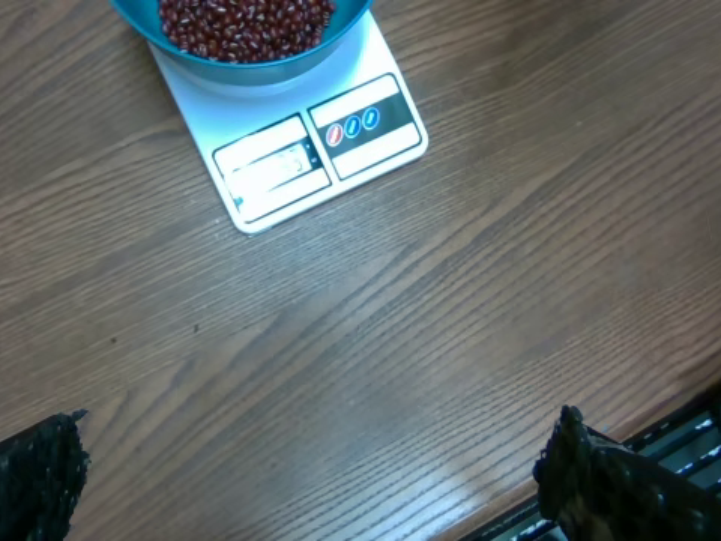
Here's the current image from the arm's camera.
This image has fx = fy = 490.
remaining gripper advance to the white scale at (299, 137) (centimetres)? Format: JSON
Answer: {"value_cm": 27.5}
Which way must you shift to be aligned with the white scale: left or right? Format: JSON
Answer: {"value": "left"}
